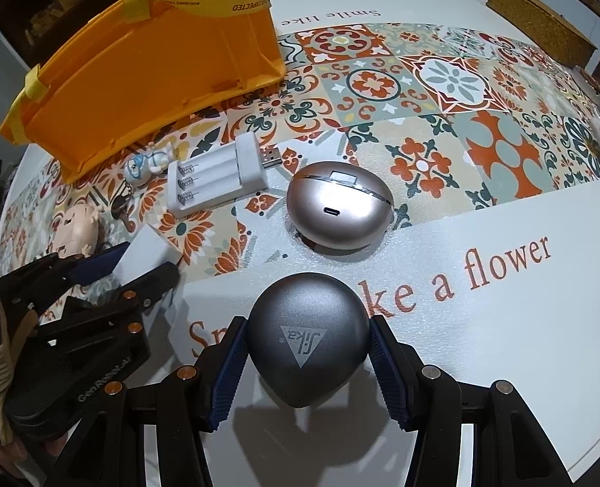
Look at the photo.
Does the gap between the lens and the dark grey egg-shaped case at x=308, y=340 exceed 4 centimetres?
Yes
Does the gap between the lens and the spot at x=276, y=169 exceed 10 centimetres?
Yes
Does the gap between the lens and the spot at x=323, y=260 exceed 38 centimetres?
No
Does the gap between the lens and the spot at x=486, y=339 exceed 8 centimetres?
Yes
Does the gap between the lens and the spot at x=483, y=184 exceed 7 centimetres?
Yes
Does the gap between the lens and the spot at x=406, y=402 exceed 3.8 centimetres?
Yes
